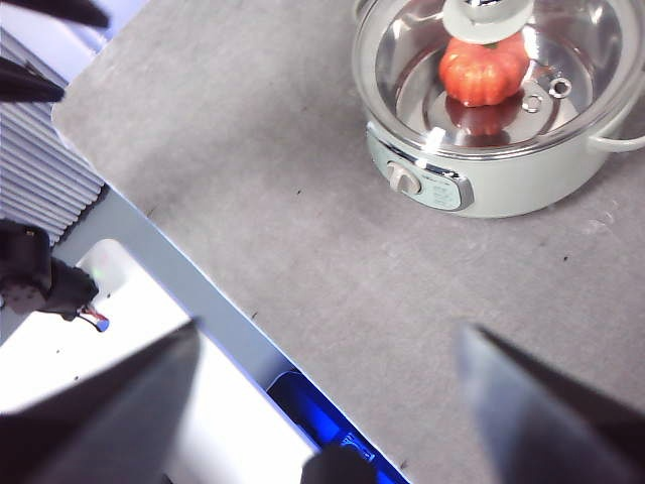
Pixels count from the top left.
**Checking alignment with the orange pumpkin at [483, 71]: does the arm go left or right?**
Hmm, right.

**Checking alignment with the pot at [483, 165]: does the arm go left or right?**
Hmm, right.

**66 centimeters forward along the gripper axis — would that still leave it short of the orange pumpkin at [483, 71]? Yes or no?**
no

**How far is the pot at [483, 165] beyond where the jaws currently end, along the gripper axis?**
246 millimeters.

